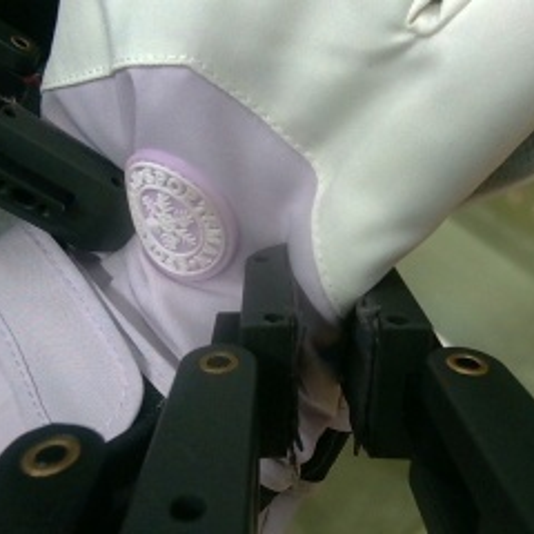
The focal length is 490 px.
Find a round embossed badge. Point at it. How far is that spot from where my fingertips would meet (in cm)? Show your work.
Where the fingertips would meet: pixel (304, 294), depth ≈ 11.2 cm
Round embossed badge: pixel (183, 232), depth ≈ 9.1 cm
Forward = object depth − fingertip depth = 9.1 − 11.2 = -2.1 cm
Right of the fingertips ≈ -2.4 cm
Down from the fingertips ≈ -1.3 cm
Distance = √(forward² + right² + down²) = √((-2.1)² + (-2.4)² + (-1.3)²) = 3.4 cm
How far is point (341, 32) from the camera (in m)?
0.068
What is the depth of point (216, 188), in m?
0.086
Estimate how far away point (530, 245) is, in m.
0.257
